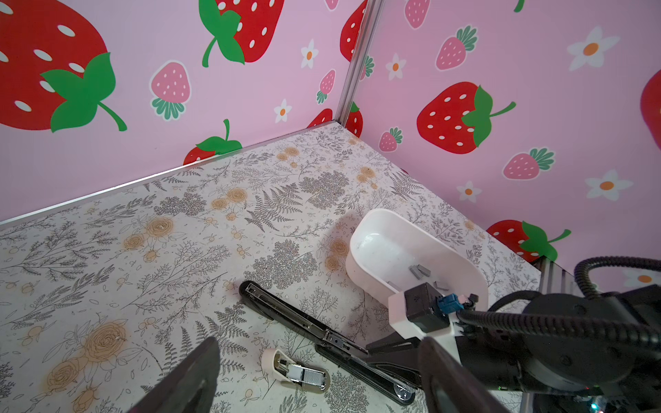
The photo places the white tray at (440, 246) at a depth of 452 mm.
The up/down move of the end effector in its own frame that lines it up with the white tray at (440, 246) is 164 mm down.
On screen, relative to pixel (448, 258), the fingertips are lower.
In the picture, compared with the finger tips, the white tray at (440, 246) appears higher.
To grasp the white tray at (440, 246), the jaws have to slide right.
